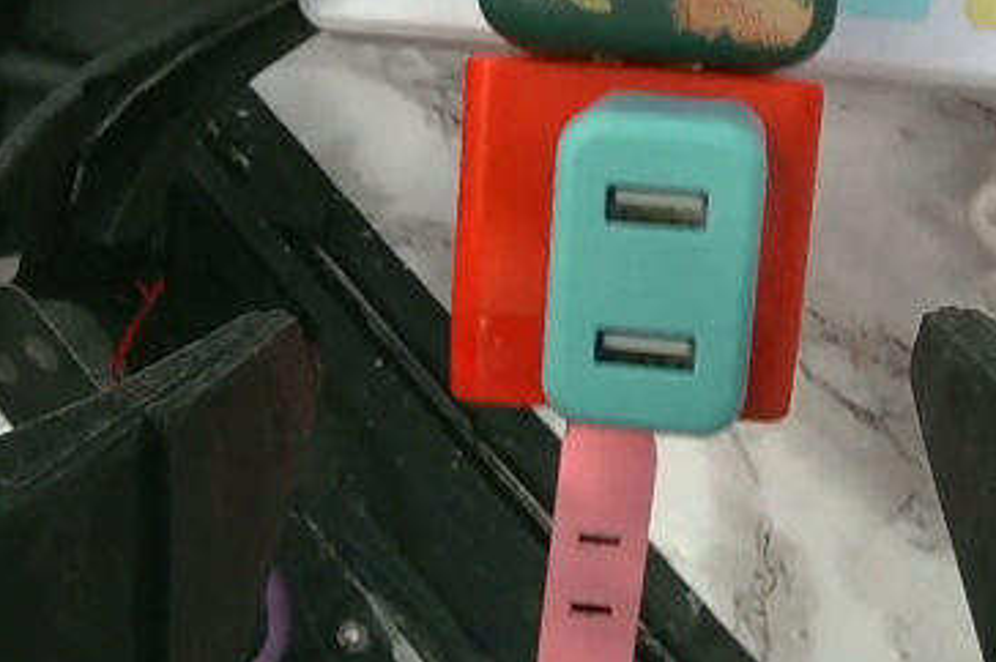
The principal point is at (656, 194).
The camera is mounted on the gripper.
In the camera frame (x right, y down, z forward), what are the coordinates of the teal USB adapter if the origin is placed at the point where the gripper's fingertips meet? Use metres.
0.006, -0.012, -0.016
